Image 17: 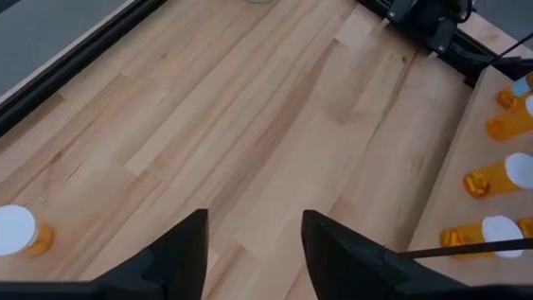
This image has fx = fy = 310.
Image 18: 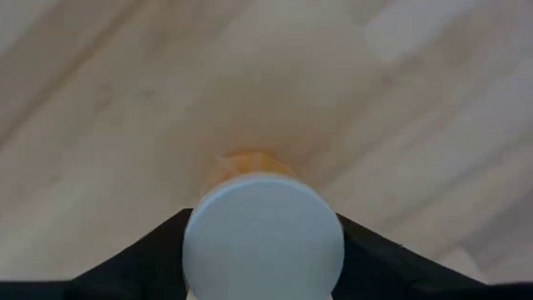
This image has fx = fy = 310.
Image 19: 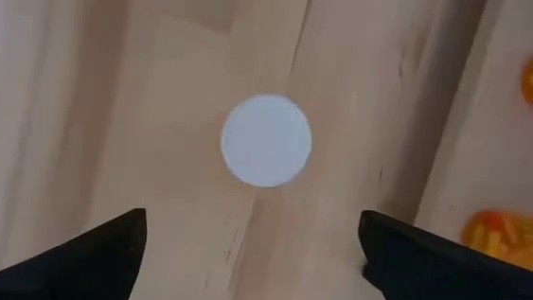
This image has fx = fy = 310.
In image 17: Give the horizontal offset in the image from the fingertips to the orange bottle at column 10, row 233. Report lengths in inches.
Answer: 8.2 to the left
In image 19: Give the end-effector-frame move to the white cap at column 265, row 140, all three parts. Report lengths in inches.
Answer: 0.2 to the right; 0.8 up; 1.8 forward
